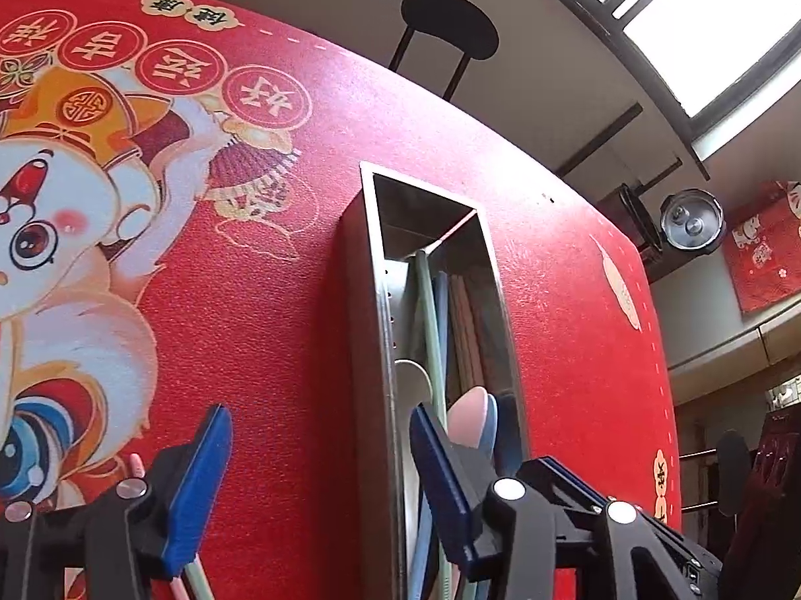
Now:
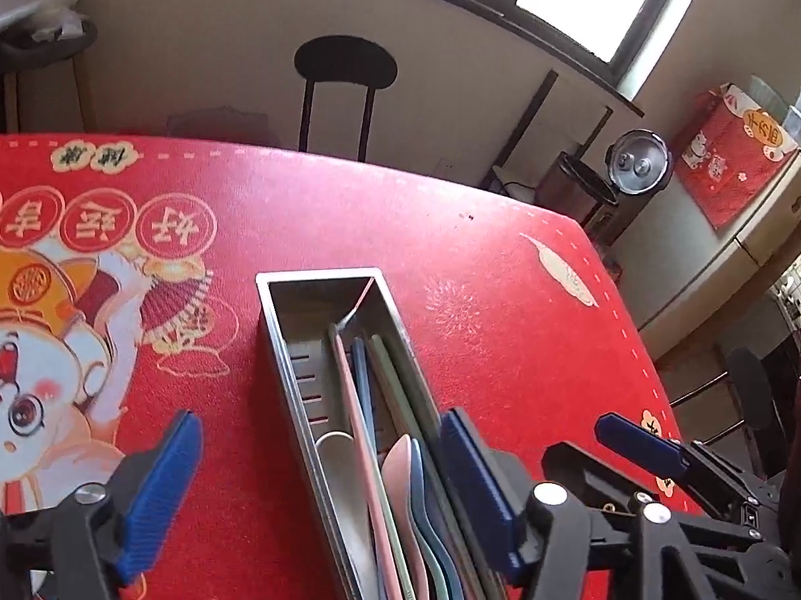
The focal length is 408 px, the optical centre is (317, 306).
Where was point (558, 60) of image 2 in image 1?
[647, 96]
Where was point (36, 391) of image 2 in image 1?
[56, 220]
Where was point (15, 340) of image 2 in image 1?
[48, 158]
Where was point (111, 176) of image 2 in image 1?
[206, 32]
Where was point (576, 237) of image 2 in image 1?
[633, 261]
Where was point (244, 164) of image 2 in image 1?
[348, 67]
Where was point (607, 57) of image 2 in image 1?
[691, 112]
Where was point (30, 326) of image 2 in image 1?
[71, 147]
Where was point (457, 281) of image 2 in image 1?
[533, 254]
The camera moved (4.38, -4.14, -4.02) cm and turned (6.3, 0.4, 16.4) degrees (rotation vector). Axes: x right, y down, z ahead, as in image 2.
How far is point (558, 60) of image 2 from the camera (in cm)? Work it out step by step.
In image 1: (647, 96)
Lens distortion: too large to triangulate
Depth ≈ 97.8 cm
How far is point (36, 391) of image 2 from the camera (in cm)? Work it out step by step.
In image 1: (56, 220)
Lens distortion: too large to triangulate
Depth ≈ 21.9 cm
